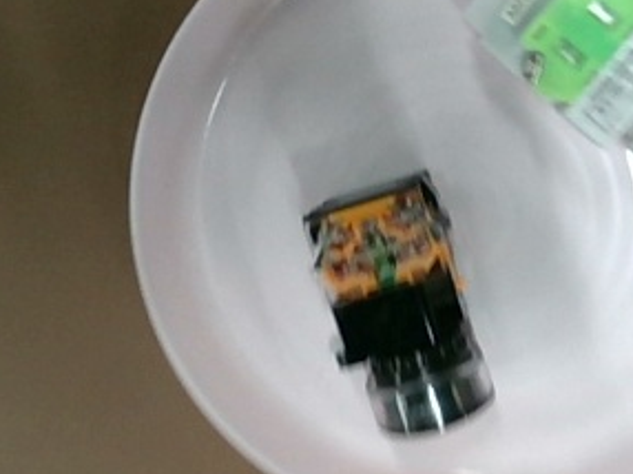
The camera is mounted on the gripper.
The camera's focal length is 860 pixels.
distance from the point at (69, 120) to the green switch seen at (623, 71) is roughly 0.159 m
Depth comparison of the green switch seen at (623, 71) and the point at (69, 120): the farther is the point at (69, 120).
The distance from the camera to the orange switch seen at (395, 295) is 0.223 m.
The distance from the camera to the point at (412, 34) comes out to 0.232 m.
